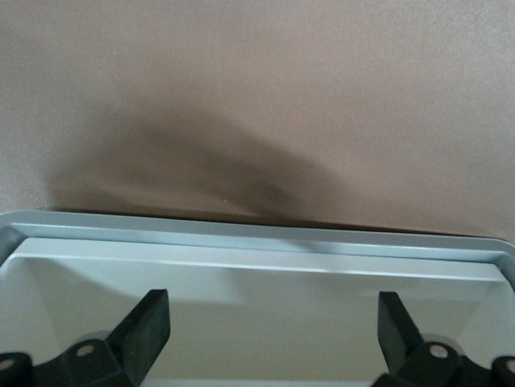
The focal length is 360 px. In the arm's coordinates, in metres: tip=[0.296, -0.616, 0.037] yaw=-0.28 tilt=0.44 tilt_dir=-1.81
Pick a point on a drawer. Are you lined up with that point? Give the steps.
Drawer: at (276, 249)
Where the gripper would land: (274, 278)
Offset right in the image ≈ 0.001 m
Offset up in the image ≈ 0.012 m
Image right, in the arm's axes = (cos(yaw), sin(yaw)) = (cos(-0.28), sin(-0.28)) = (0.961, -0.276)
Image up, in the arm's axes = (-sin(yaw), cos(yaw)) = (0.276, 0.961)
Move = offset right × image right + offset up × image up = 0.001 × (0.961, -0.276) + 0.012 × (0.276, 0.961) = (0.004, 0.011) m
New position = tip + move = (0.296, -0.616) + (0.004, 0.011) = (0.300, -0.605) m
Distance to move = √(0.004² + 0.011²) = 0.012 m
Lined up (within 0.02 m)? 0.012 < 0.02, so yes
